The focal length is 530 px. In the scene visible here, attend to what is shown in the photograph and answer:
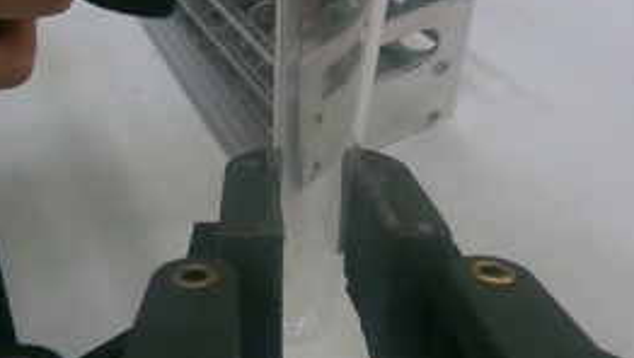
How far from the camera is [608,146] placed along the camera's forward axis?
27.5cm

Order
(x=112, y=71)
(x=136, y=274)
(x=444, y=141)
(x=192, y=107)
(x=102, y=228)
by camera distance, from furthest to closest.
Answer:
1. (x=112, y=71)
2. (x=192, y=107)
3. (x=444, y=141)
4. (x=102, y=228)
5. (x=136, y=274)

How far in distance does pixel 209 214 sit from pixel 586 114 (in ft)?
0.67

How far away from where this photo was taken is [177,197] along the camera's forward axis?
26.9 cm

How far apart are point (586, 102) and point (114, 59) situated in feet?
0.98

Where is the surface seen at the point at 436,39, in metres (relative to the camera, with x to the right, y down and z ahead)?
(0.056, -0.066, 0.257)

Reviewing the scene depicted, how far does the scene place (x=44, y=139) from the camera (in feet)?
1.02

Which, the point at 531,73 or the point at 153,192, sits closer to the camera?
the point at 153,192

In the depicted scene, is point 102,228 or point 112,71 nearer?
point 102,228

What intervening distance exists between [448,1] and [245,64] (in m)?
0.10

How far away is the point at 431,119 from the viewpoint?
291 mm

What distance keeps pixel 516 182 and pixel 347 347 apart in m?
0.12

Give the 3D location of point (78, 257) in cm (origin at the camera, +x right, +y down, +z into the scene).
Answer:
(-11.6, 3.8, 24.6)

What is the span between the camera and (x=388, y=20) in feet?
0.77

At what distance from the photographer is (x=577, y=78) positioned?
1.031ft

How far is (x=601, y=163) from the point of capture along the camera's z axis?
0.27m

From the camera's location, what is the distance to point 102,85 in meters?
0.34

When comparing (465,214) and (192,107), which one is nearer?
(465,214)

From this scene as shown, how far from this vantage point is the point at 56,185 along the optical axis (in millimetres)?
282

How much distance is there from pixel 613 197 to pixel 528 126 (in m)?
0.06

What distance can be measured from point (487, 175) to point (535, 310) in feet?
0.69

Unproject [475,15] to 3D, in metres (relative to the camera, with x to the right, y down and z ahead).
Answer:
(0.106, -0.110, 0.368)

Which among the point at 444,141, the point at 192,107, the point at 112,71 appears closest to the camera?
the point at 444,141
